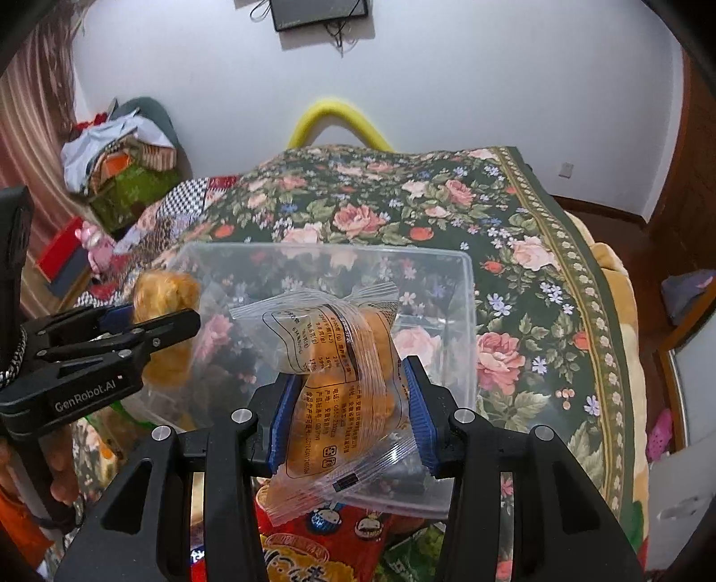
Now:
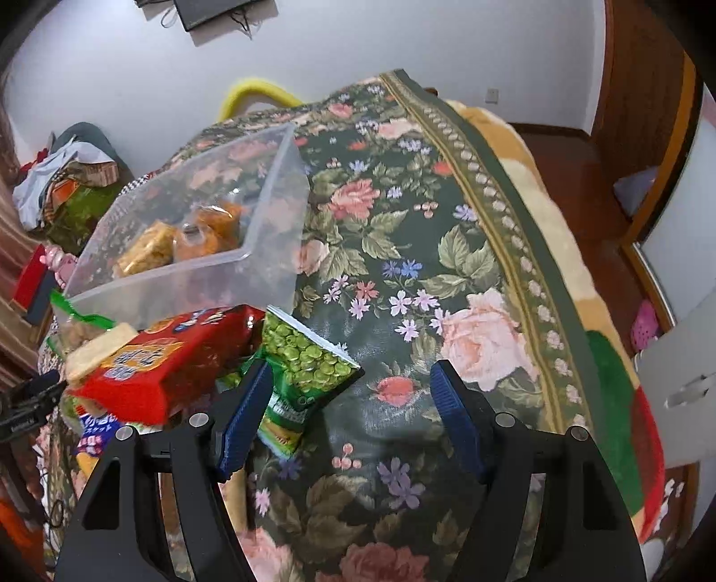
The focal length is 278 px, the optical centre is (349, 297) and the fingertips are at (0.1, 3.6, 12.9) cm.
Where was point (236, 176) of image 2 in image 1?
[349, 263]
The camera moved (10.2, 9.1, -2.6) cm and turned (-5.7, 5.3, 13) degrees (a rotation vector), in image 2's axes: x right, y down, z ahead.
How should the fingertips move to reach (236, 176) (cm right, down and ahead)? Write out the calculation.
Same point in image 1: (349, 263)
Lens distortion: too large to triangulate
Depth by eye: about 24.8 cm
Right of the camera: about -11.6 cm
Down from the camera: about -12.5 cm
From the fingertips = (right, down, depth) - fingertips = (-11.6, -12.5, 24.8) - (0.1, 3.6, 12.9) = (-11.7, -16.1, 11.9) cm
Between the fingers? no
